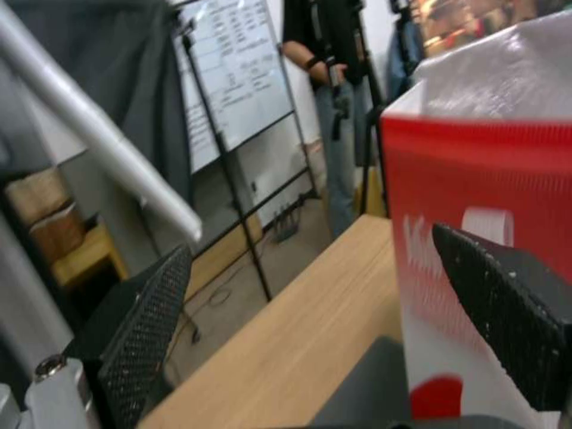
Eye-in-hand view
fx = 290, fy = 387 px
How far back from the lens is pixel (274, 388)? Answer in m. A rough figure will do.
I'd say 0.49 metres.
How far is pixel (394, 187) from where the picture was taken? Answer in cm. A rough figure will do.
About 26 centimetres.
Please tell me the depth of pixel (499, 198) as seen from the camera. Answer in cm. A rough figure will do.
Its depth is about 20 centimetres.
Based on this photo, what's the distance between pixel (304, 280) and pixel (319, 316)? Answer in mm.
~101 millimetres
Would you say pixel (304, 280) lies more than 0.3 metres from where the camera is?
yep
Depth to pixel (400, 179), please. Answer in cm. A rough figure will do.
I'd estimate 25 centimetres.
